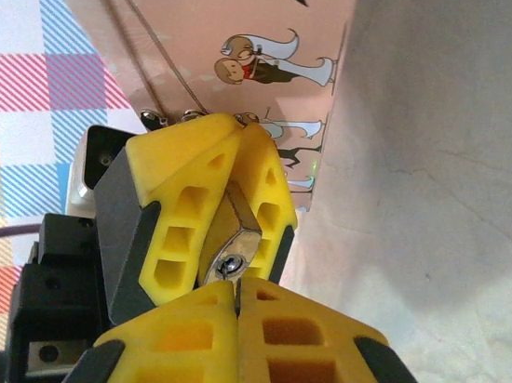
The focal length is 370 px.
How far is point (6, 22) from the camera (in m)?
0.55
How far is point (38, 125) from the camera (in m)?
0.59
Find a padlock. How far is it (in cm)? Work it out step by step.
Pixel: (225, 236)
Edges: (209, 230), (257, 250)
Apparent size = sqrt((257 - 209)^2 + (250 - 230)^2) = 52 px
True size: about 1.6 cm
Distance from the camera = focal length * true size / apparent size = 370 * 1.6 / 52 = 11.4 cm
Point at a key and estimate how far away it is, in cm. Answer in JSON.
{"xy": [237, 283], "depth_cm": 8.5}
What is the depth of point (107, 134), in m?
0.20
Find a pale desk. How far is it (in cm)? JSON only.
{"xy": [441, 170], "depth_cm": 18.9}
